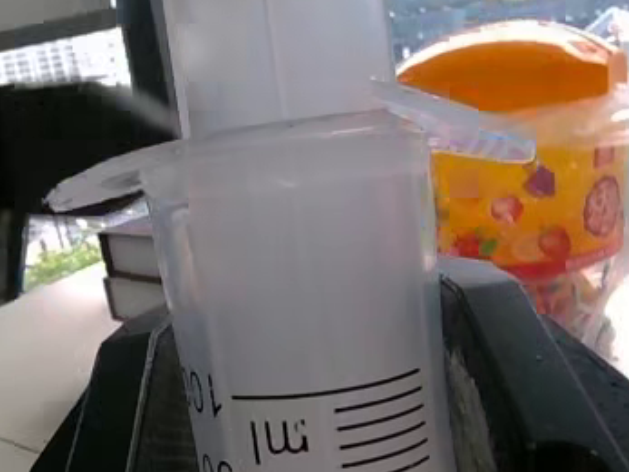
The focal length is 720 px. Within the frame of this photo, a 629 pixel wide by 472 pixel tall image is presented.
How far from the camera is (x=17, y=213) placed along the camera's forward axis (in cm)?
16.8

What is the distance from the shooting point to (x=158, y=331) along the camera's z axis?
9.2cm

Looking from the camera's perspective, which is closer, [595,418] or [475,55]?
[595,418]

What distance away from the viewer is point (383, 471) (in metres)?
0.083

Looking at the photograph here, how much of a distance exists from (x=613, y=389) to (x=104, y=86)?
13.1 cm

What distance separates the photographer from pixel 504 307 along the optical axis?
8.3 centimetres

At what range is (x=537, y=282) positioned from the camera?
17.71 inches

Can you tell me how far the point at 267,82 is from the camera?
0.276 ft

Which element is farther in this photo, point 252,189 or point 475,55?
point 475,55

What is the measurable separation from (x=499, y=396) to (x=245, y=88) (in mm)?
44

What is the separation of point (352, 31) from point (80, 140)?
0.333 feet

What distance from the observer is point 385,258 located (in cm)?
8.1

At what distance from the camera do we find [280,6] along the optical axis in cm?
8.3

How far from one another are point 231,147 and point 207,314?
0.019 metres

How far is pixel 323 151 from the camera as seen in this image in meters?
0.079

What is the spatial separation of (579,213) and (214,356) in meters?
0.397

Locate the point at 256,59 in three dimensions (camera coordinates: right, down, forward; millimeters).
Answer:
(-7, -20, 84)

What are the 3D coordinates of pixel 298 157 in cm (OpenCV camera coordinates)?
(-0.2, -0.8, 7.9)

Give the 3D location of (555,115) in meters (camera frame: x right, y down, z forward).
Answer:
(0.135, -0.068, 0.427)

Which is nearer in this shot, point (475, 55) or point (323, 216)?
point (323, 216)
